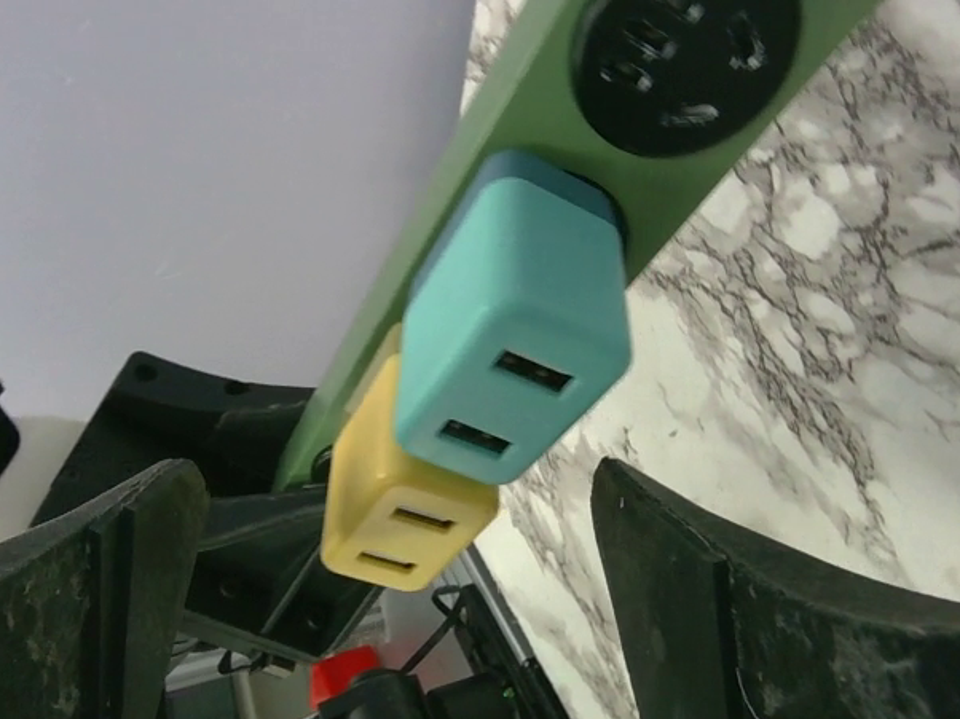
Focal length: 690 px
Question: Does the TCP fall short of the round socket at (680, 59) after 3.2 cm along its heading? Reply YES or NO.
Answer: NO

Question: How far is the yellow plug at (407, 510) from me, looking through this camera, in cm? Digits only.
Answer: 12.8

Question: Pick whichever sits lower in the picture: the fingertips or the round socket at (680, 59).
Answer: the fingertips

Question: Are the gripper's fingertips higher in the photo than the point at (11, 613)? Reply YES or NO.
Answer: YES

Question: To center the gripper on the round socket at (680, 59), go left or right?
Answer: right

